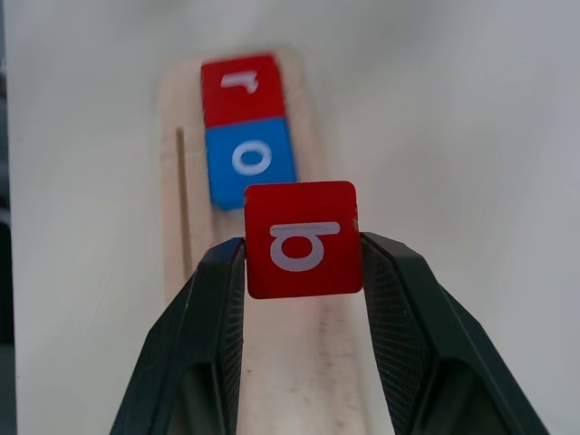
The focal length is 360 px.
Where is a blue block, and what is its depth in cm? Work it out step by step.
Location: (248, 153)
Opposite edges: (208, 170), (292, 157)
Apparent size = sqrt((292 - 208)**2 + (170 - 157)**2) = 85 px
True size ~ 3.4 cm
Distance from the camera = focal length * true size / apparent size = 360 * 3.4 / 85 = 14.4 cm
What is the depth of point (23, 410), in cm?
13.1
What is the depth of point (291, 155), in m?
0.143
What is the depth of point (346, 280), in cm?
9.8
